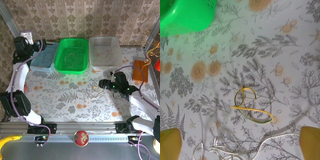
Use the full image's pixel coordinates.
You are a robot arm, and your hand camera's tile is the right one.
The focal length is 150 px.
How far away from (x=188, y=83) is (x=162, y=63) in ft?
0.39

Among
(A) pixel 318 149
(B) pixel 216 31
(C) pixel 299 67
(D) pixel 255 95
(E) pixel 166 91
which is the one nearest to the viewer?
(A) pixel 318 149

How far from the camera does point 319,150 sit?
2.90 inches

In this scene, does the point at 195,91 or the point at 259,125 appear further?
the point at 195,91

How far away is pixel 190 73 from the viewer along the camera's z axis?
30.6cm

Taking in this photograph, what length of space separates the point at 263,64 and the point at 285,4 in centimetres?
9.6

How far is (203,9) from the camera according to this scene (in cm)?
25.7

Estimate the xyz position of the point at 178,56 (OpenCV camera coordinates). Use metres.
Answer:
(-0.140, -0.053, 0.337)

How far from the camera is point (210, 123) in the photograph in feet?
0.84

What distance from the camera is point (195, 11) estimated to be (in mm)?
244

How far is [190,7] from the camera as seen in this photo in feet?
0.75

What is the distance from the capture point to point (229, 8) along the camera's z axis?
27.9 centimetres

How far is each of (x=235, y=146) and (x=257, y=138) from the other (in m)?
0.04

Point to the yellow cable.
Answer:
(249,110)

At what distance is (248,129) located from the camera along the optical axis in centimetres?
21.8

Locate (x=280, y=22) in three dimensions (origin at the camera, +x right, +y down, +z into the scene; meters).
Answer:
(0.060, -0.085, 0.220)

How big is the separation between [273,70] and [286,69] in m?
0.02

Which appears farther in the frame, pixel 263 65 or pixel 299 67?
pixel 263 65
